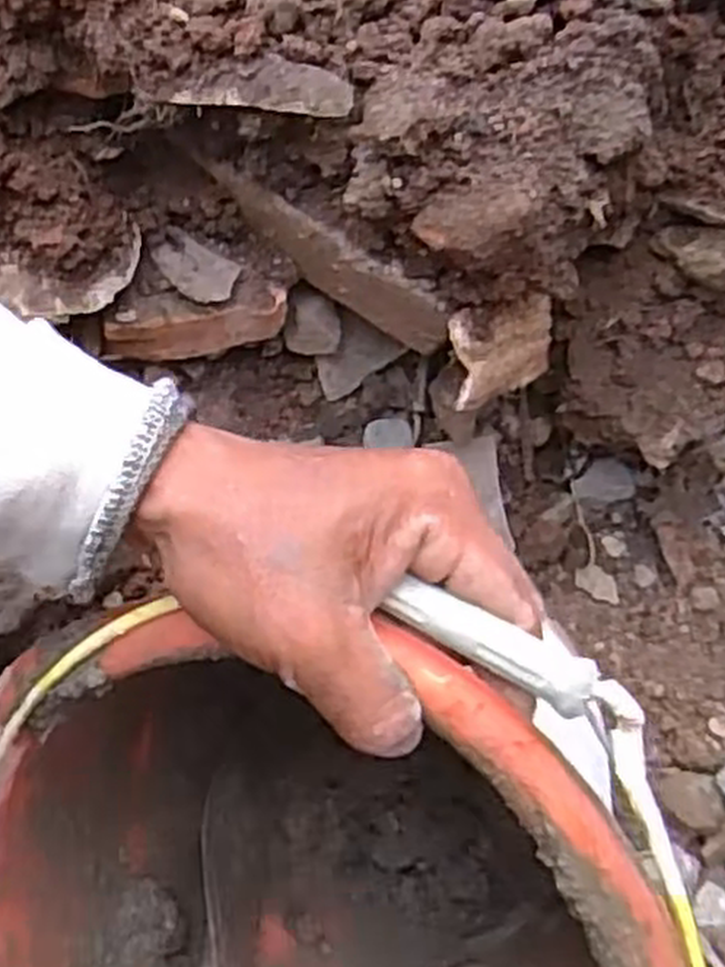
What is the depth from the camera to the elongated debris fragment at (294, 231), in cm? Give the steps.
Opposite edges: (174, 140), (449, 324)
Real size across the line of sight ≈ 16.1 cm
Size in the image = √((449 - 174)² + (324 - 140)²) = 331 px
Focal length ≈ 970 px
Depth = focal length · real size / size in the image = 970 · 16.1 / 331 = 47.2 cm
